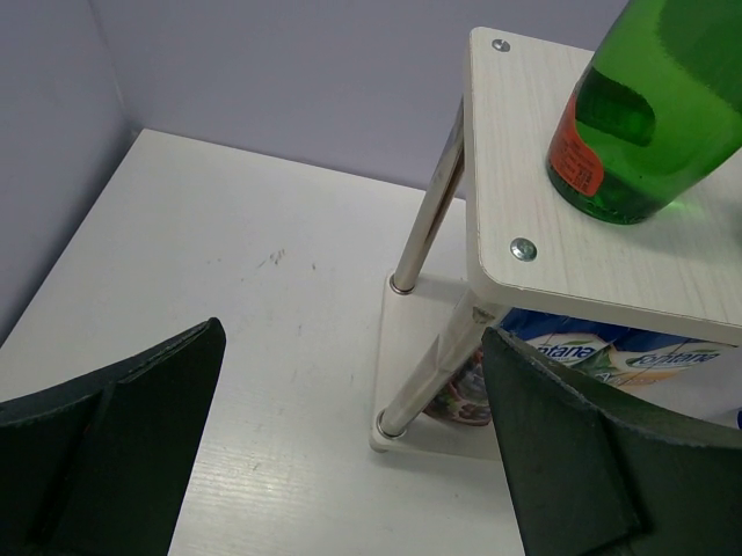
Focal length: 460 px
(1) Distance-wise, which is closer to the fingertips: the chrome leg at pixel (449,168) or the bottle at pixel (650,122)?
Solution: The bottle
